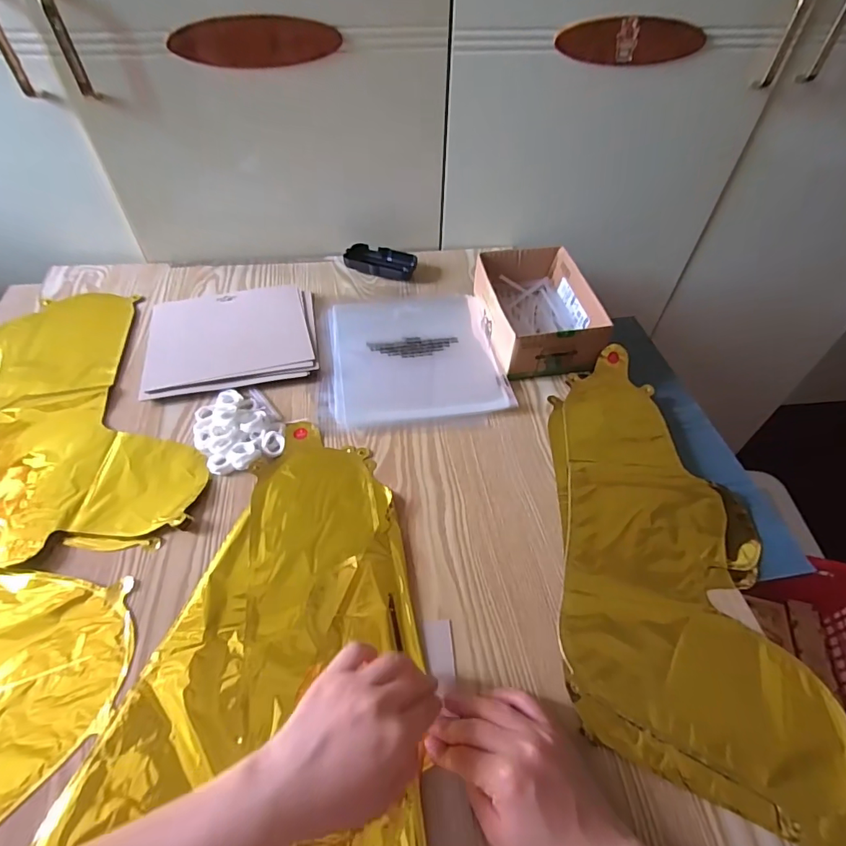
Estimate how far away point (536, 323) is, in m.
0.582
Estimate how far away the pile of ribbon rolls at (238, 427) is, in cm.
51.3
